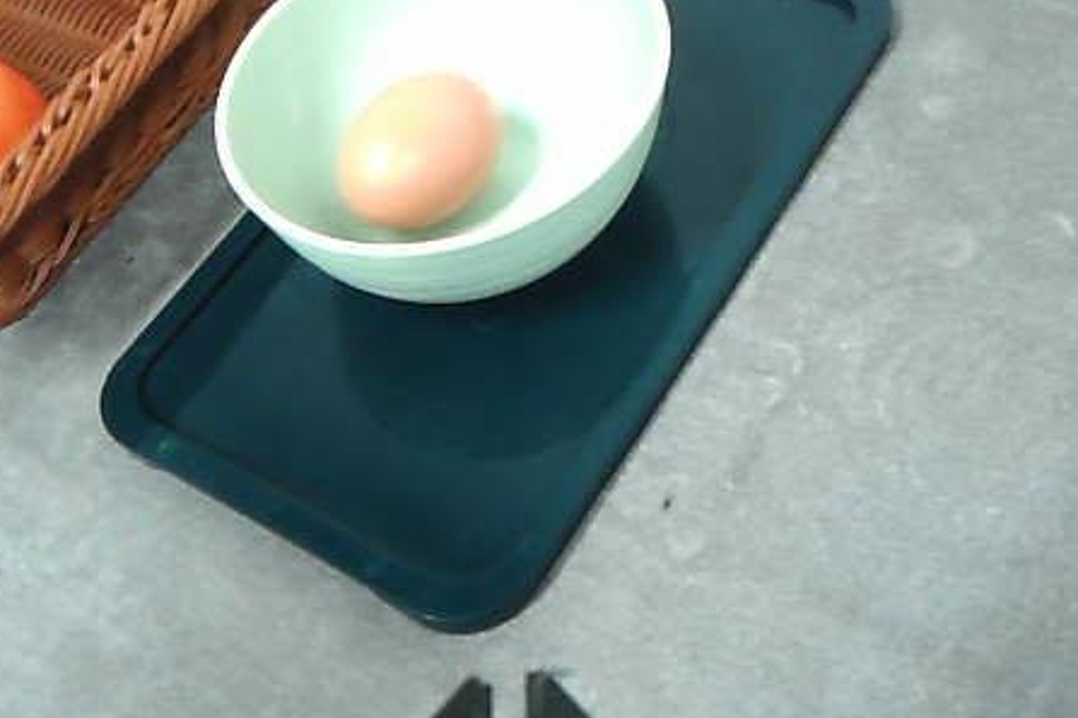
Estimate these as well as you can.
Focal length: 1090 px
Prompt: Which of the egg near x=423, y=145 or the bowl near x=529, y=6 could be photographed in full against the smaller backdrop?
(1) the bowl (2) the egg
Response: 2

Prompt: Which would need the smaller protective sleeve, the egg near x=423, y=145 or the bowl near x=529, y=6?
(1) the egg (2) the bowl
Response: 1

